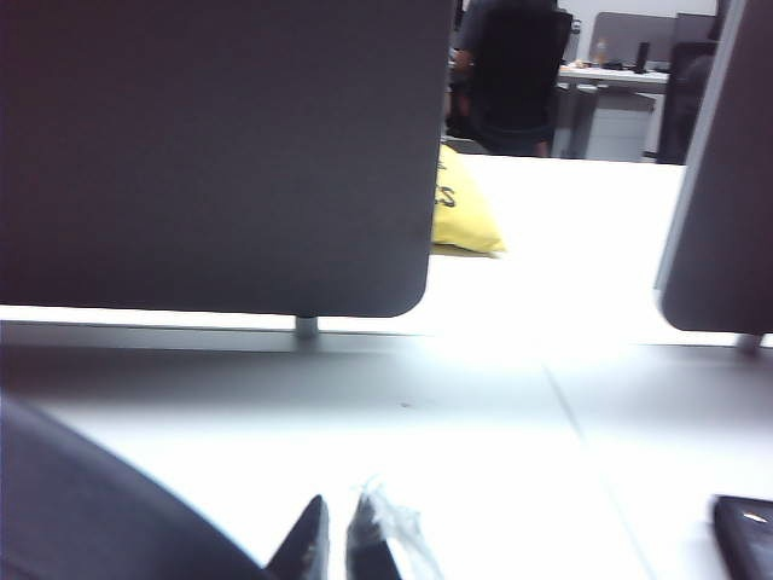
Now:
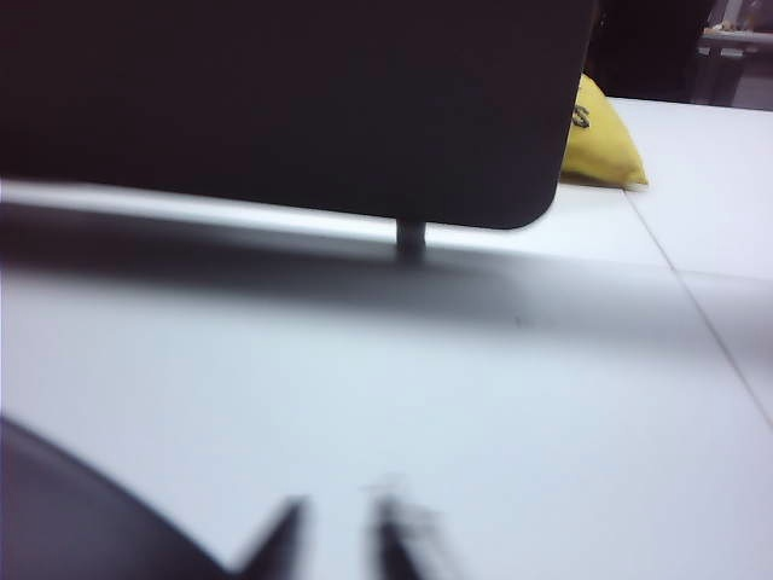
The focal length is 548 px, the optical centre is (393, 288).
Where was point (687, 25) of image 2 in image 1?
[545, 68]
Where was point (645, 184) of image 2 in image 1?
[506, 252]
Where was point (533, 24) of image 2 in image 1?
[394, 159]
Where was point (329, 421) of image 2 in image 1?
[244, 529]
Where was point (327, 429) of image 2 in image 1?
[244, 537]
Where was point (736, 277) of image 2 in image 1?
[576, 339]
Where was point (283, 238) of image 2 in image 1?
[186, 338]
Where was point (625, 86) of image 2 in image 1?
[496, 123]
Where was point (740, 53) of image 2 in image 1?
[594, 87]
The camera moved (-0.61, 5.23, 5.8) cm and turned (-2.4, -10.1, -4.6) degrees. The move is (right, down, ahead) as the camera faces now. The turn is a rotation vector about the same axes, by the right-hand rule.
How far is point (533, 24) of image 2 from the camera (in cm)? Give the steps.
In image 1: (394, 159)
Lens distortion: small
Corrected for the turn = (394, 159) rotated by (2.4, 10.1, 4.6) degrees = (504, 136)
Shift in y = 136 - 24 = 112 px
Pixels from centre = 136 - 288 = -152 px
Depth = (focal length * move down - pixels from centre * move ahead) / shift = (548 * 5.23 - (-152) * 5.8) / 112 = (2866.04 - (-881.6)) / 112 = 3747.64 / 112 = 33.5 cm
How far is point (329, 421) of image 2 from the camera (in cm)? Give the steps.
In image 1: (244, 529)
Lens distortion: small
Corrected for the turn = (244, 529) rotated by (2.4, 10.1, 4.6) degrees = (329, 486)
Shift in y = 486 - 421 = 65 px
Pixels from centre = 486 - 288 = 198 px
Depth = (focal length * move down - pixels from centre * move ahead) / shift = (548 * 5.23 - 198 * 5.8) / 65 = (2866.04 - 1148.4) / 65 = 1717.64 / 65 = 26.4 cm
